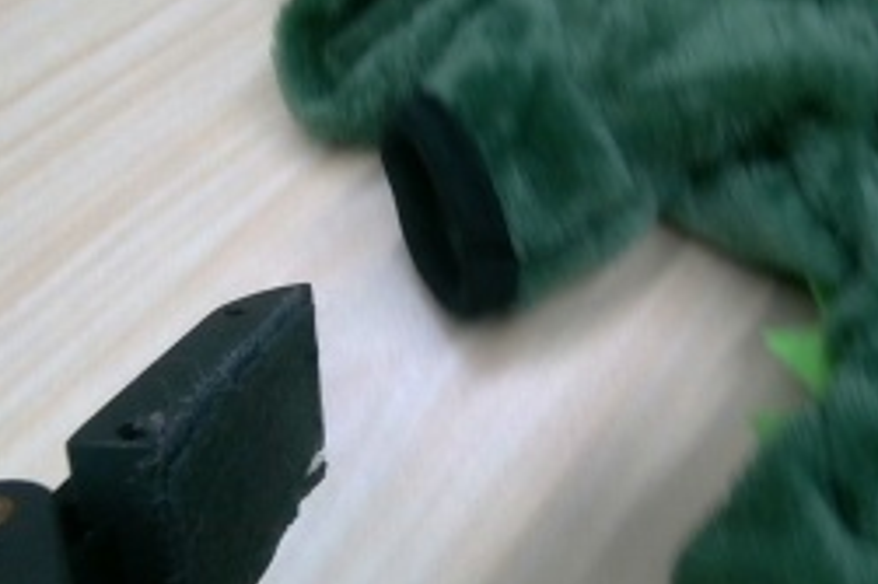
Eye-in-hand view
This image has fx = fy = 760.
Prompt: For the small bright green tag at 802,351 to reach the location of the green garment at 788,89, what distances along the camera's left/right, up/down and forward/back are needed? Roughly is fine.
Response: left: 0 cm, up: 6 cm, back: 0 cm

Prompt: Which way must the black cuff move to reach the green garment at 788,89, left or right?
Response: right

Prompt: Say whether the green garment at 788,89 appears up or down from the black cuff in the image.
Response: up

